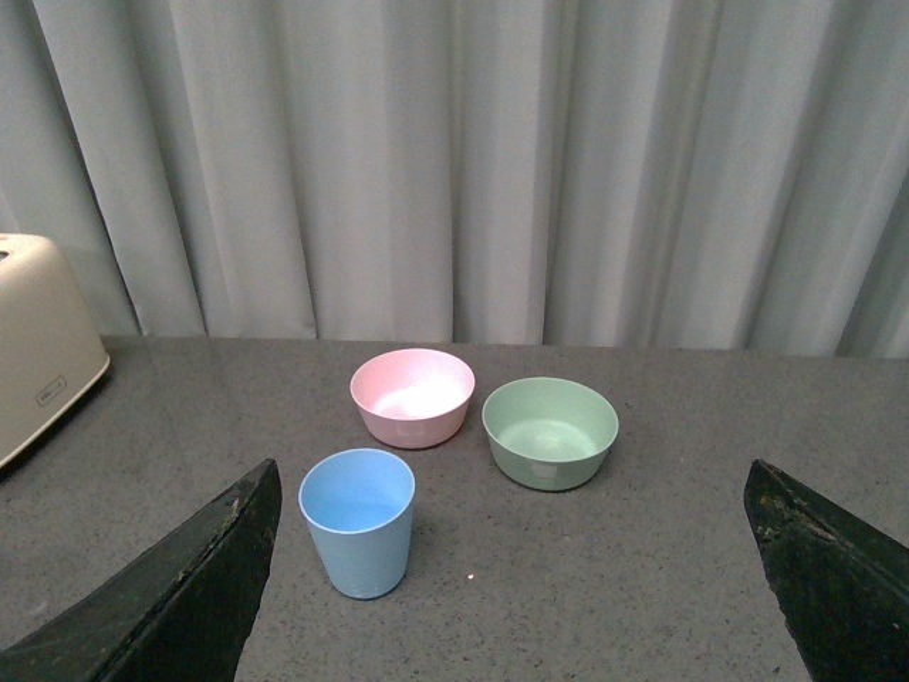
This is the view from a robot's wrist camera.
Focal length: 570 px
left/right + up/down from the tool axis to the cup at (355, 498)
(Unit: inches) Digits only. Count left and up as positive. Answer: (+3.2, -9.2)
